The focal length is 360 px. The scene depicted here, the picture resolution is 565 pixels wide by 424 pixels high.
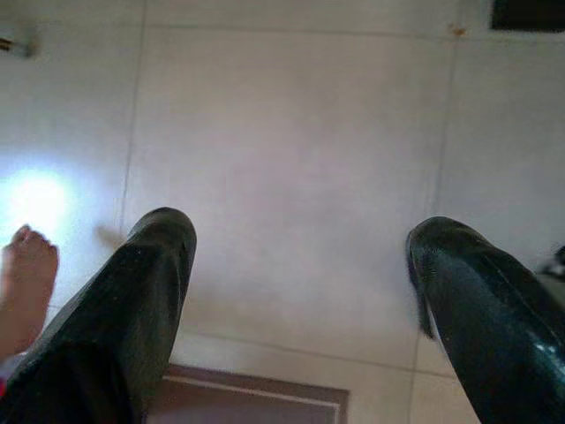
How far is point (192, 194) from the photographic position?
648 millimetres

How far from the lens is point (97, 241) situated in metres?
0.681

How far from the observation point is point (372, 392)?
615mm

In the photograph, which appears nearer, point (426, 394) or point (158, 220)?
point (158, 220)

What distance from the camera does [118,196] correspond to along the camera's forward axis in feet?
2.202

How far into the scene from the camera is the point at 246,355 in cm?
64.2

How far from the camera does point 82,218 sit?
68.3 cm

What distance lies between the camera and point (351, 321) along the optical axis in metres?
0.615

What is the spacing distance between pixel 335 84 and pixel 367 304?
1.235ft

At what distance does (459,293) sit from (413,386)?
0.625 metres

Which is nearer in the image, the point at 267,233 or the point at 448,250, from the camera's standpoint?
the point at 448,250

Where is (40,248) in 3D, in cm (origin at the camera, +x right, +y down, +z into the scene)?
(-39.5, 6.4, 57.1)

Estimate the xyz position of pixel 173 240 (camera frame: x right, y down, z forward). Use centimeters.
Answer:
(-2.6, 0.7, 8.1)

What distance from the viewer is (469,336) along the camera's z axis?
0.243 ft

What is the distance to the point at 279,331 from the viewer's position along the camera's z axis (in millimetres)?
633

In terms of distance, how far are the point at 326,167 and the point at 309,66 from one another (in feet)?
0.568

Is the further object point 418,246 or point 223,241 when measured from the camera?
point 223,241

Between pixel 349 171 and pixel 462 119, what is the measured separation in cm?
19.8

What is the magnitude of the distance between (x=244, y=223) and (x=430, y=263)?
0.555 metres

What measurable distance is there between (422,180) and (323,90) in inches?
8.77

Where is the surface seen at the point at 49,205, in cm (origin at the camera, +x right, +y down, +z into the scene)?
(-45.9, -0.7, 69.1)
